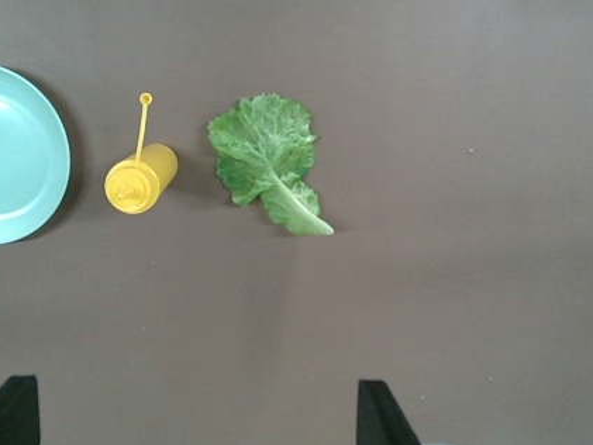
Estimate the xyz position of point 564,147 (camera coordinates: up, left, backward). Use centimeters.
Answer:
(8.5, -29.7, -63.7)

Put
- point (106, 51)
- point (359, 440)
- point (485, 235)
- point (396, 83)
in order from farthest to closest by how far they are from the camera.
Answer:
1. point (485, 235)
2. point (396, 83)
3. point (106, 51)
4. point (359, 440)

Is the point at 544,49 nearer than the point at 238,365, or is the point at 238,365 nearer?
the point at 544,49

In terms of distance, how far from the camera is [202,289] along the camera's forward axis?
0.64 meters

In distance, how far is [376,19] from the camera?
0.58 meters

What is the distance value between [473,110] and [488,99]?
0.02m

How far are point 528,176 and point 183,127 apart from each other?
392 millimetres

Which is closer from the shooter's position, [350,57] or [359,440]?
[359,440]

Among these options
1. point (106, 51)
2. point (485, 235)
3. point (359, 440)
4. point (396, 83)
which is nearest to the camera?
point (359, 440)

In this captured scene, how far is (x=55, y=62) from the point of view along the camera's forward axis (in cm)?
55.9

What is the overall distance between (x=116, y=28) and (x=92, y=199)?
0.19 metres

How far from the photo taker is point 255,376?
670 millimetres

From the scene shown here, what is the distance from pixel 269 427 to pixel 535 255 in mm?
379

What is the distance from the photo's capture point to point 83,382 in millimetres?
652

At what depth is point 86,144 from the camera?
0.58 metres

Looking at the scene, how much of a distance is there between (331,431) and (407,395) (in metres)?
0.10

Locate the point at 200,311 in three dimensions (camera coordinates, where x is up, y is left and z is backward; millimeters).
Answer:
(-105, 114, -644)

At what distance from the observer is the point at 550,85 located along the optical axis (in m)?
0.62

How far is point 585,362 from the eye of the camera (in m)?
0.70

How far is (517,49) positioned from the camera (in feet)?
1.99

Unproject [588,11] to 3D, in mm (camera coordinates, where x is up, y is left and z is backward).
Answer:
(226, -310, -602)

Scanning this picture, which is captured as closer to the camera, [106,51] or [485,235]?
[106,51]

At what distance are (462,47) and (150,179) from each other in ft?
1.21
